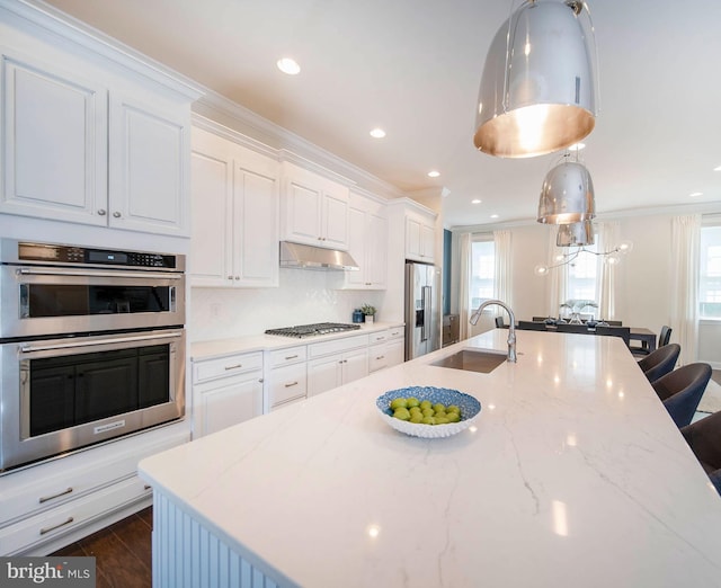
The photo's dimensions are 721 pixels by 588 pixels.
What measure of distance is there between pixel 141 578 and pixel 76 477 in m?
0.56

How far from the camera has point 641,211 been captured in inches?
236

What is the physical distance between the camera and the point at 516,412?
1.23m

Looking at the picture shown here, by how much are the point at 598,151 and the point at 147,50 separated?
4106 mm

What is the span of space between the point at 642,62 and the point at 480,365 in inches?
87.8

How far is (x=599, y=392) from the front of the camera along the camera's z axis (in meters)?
1.50

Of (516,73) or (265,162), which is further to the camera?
(265,162)

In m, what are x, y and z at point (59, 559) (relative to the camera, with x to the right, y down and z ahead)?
(-1.37, 1.21, 1.55)

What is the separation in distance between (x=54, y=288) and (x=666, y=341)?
5997 millimetres

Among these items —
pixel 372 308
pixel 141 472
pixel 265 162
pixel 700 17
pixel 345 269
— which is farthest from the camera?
pixel 372 308

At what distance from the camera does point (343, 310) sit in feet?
13.6

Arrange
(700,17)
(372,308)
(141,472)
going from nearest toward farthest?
1. (141,472)
2. (700,17)
3. (372,308)

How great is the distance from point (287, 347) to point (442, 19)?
7.54 ft

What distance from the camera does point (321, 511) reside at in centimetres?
66

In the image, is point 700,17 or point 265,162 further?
point 265,162

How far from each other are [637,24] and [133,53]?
2.93 m

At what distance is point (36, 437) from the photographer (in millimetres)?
1502

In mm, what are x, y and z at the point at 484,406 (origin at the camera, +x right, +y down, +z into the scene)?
(475, 428, 1299)

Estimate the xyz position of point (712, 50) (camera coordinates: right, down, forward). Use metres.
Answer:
(2.12, -1.47, 2.05)

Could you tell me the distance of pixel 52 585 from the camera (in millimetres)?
1363

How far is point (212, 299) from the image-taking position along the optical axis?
2.71 m

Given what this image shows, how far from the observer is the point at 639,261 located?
6082 millimetres

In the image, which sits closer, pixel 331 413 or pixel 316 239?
pixel 331 413
